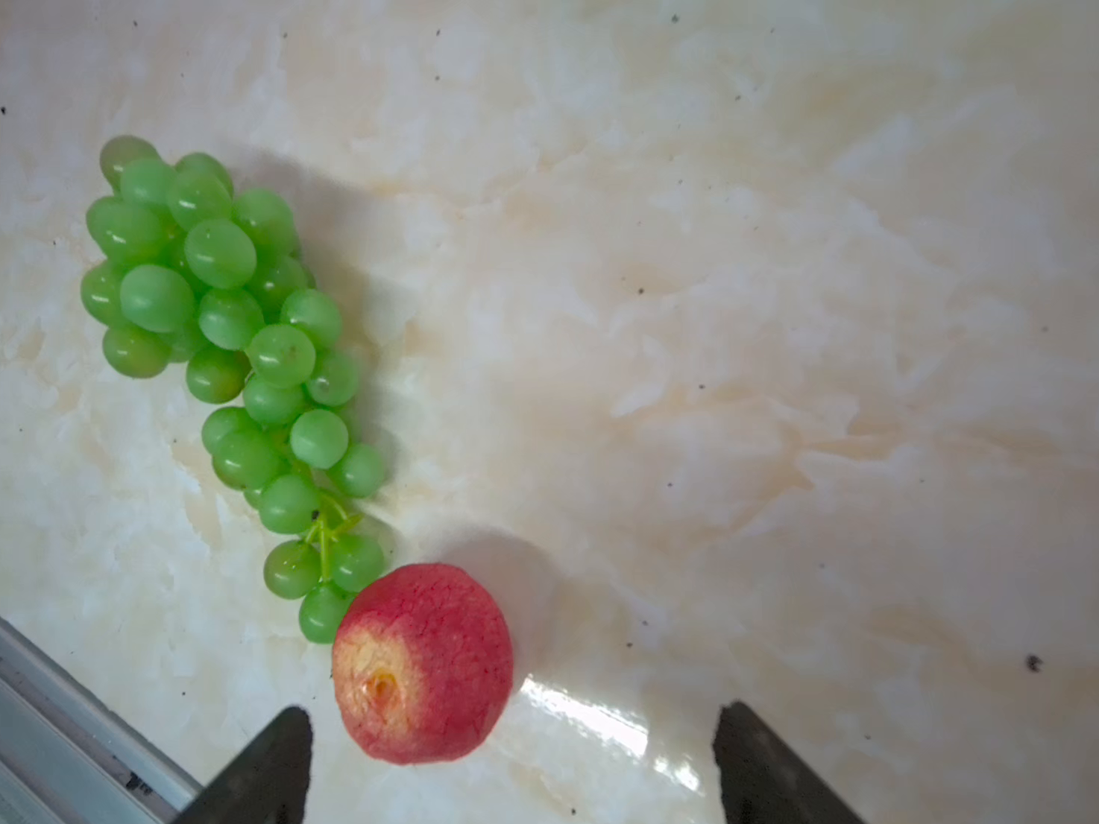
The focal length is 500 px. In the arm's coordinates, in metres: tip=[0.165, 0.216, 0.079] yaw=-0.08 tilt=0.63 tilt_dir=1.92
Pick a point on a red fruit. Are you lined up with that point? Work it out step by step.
Red fruit: at (421, 641)
Going straight down, the gripper lands at: (569, 634)
Error right in the picture: about -0.031 m
Error up in the picture: about 0.008 m
Picture right, in the arm's axes = (cos(yaw), sin(yaw)) = (cos(-0.08), sin(-0.08)) = (0.997, -0.080)
Picture up, in the arm's axes = (-sin(yaw), cos(yaw)) = (0.080, 0.997)
Move = error right * picture right + error up * picture up = -0.031 * (0.997, -0.080) + 0.008 * (0.080, 0.997) = (-0.030, 0.010) m
Target = tip + move = (0.165, 0.216) + (-0.030, 0.010) = (0.135, 0.226) m
Length of the move = sqrt((-0.030)^2 + 0.010^2) = 0.032 m
Lined up (within 0.02 m)? 0.032 >= 0.02, so no
